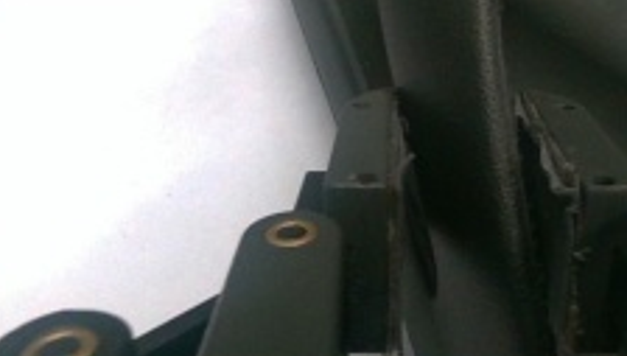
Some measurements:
Query: Okay, how far behind the surface at [79, 348] does the surface at [34, 141] sit? Answer in a sentence.
Result: That's about 8.7 cm.
Query: If I'm looking through this camera, how far away is the surface at [9, 301]? Tell me briefly.
Result: Maybe 13.5 cm.
Query: Tell me the distance from the camera to the surface at [79, 290]. Tell me briefly.
Result: Approximately 13.6 cm.
Query: How much distance separates the camera from the surface at [211, 264]? Tell me briefly.
Result: Approximately 13.7 cm.
Query: Please tell me the depth of the surface at [183, 183] as seen from the camera. Tell me briefly.
Result: 14.6 cm from the camera.
Query: Determine the distance from the surface at [183, 183] to the surface at [303, 51]. Answer in a sentence.
Result: They're about 4.6 cm apart.
Query: depth from camera for the surface at [303, 51]
Answer in a sentence.
Result: That's 16.2 cm.
